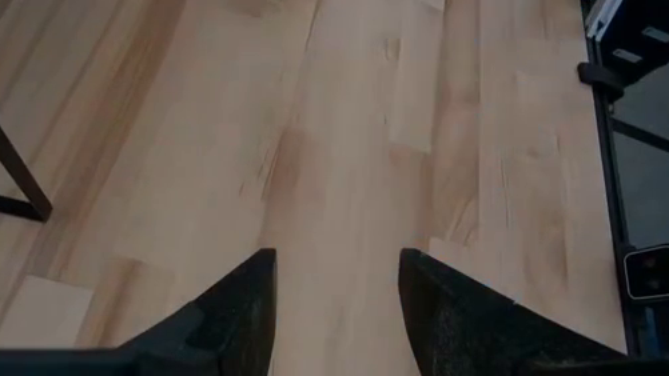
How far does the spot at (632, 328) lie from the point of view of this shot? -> Close to 39.5 centimeters.
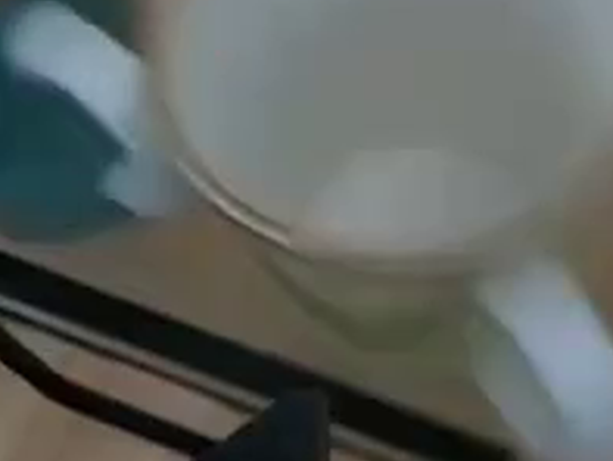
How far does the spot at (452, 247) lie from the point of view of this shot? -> Close to 16.9 centimeters.
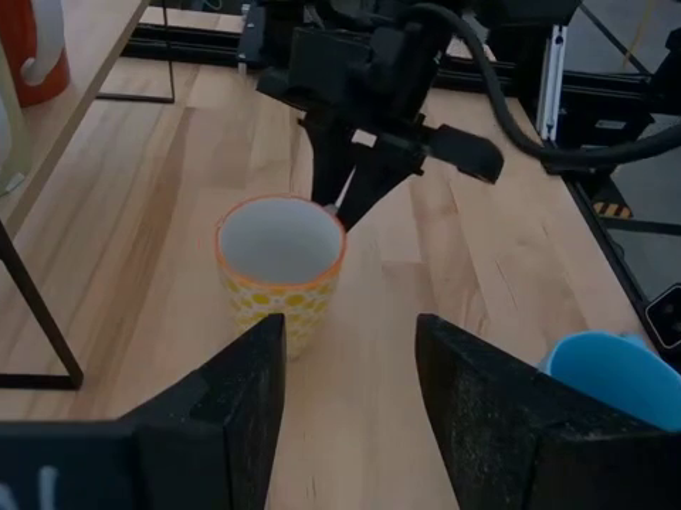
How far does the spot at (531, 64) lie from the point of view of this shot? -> Close to 67.9 centimeters.
